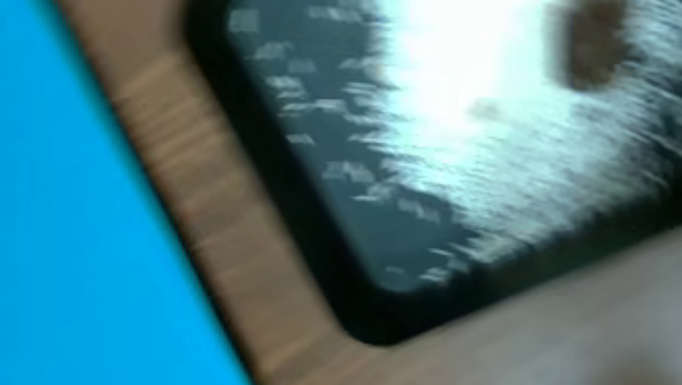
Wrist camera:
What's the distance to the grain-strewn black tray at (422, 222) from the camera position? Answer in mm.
Estimated at 328 millimeters.
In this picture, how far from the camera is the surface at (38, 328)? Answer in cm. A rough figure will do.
Approximately 42 centimeters.
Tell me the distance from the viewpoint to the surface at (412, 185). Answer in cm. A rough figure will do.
About 32 centimeters.
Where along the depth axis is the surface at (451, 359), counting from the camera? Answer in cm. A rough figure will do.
Around 35 centimeters.
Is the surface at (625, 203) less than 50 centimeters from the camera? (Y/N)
Y.
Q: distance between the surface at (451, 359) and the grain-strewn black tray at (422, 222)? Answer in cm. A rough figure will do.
Straight line: 8 centimeters.
